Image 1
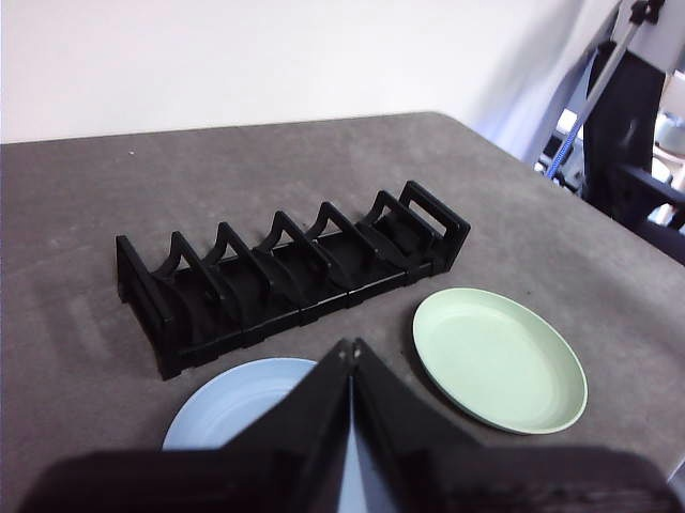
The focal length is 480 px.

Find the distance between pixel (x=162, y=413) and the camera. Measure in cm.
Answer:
41.3
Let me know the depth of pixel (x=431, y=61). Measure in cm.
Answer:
105.0
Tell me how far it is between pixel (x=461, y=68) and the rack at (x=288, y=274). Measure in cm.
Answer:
80.9
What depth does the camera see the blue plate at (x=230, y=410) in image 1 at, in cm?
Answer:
42.3
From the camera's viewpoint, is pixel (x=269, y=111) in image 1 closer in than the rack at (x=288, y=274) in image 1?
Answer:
no
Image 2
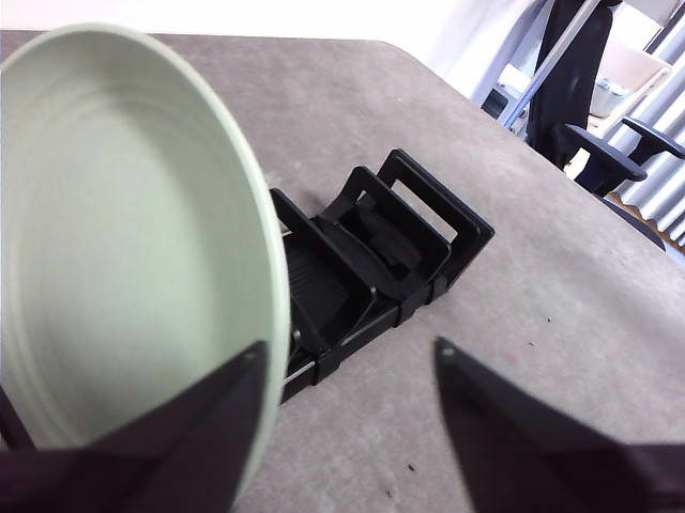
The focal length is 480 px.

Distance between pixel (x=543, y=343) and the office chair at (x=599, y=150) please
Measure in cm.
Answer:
89.1
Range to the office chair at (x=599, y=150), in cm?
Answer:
116.5
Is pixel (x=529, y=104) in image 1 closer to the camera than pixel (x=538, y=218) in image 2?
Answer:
no
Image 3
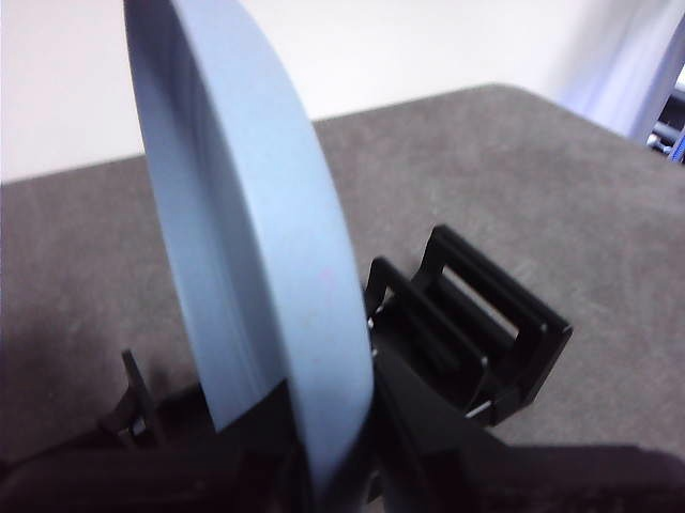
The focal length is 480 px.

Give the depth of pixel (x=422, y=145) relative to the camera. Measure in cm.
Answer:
61.4
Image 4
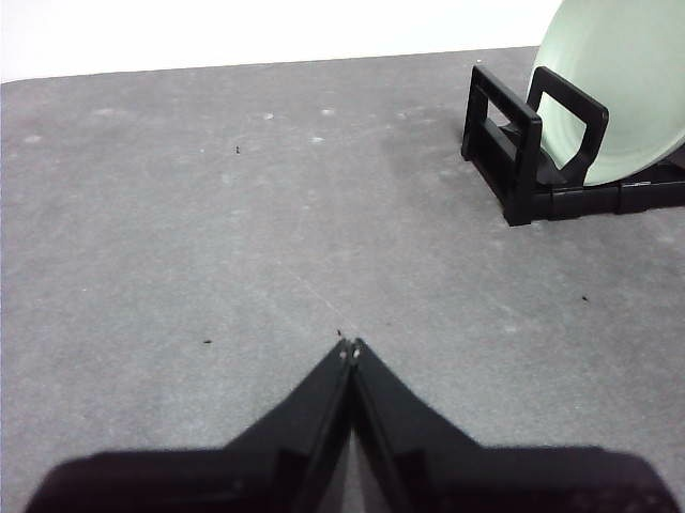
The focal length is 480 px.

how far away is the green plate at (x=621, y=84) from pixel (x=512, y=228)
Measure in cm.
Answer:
14.0
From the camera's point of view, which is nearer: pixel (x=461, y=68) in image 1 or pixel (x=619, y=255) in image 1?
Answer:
pixel (x=619, y=255) in image 1
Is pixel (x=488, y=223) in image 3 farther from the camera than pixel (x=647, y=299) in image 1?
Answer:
no
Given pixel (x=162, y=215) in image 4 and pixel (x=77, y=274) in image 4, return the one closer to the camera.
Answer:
pixel (x=77, y=274) in image 4
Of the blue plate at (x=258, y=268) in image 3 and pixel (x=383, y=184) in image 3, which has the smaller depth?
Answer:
blue plate at (x=258, y=268) in image 3
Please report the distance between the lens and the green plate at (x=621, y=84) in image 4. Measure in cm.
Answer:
36.3
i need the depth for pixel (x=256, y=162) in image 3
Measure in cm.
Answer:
7.9
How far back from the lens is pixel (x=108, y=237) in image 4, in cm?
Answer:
34.1
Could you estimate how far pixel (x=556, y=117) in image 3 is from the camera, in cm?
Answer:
71.4
